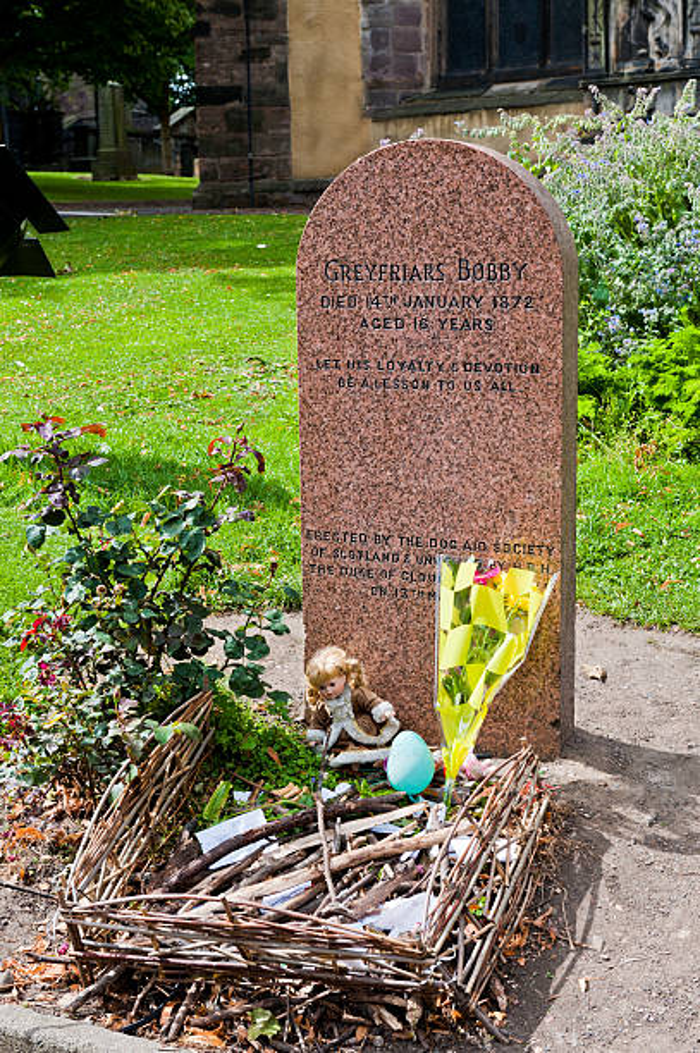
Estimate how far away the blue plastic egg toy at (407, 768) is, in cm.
385.4
